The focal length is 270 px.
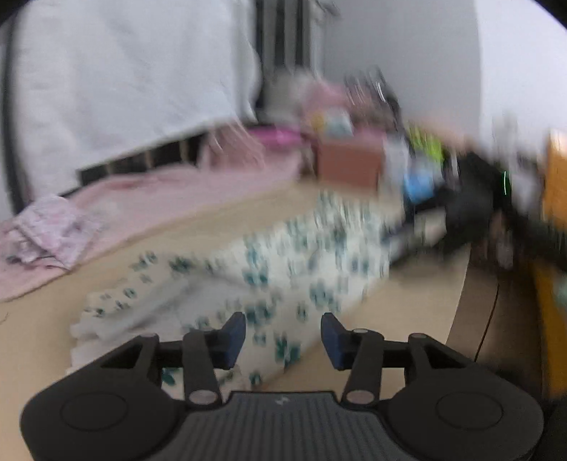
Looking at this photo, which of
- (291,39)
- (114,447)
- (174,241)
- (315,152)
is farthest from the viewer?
(291,39)

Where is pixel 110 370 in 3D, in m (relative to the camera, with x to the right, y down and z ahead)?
(-0.050, 0.038, 0.057)

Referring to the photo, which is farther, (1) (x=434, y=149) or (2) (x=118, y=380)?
(1) (x=434, y=149)

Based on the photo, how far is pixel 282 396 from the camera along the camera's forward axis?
2.22 inches

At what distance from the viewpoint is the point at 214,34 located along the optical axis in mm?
652

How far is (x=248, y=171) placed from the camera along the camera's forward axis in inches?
30.70

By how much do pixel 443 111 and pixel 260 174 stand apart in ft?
2.917

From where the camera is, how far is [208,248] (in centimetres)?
39.8

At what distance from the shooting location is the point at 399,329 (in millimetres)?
239

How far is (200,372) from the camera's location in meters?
0.067

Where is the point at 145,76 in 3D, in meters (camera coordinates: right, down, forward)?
(-0.372, -0.431, 0.580)

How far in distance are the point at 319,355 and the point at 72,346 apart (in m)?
0.266

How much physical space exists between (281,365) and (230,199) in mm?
440

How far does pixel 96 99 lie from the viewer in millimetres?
497

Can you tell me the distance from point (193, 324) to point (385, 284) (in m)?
0.226

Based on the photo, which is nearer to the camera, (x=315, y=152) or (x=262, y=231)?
(x=262, y=231)

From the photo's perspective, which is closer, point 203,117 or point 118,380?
point 118,380

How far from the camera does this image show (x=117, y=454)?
1.19 inches

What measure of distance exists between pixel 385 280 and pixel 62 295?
45.0cm

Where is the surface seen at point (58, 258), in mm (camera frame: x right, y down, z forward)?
(-364, 35, 321)

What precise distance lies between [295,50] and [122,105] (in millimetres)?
832

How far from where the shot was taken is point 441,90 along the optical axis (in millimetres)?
935

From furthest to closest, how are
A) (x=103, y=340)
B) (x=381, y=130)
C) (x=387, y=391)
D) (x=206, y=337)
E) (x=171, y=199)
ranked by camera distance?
(x=381, y=130) > (x=171, y=199) > (x=103, y=340) > (x=387, y=391) > (x=206, y=337)
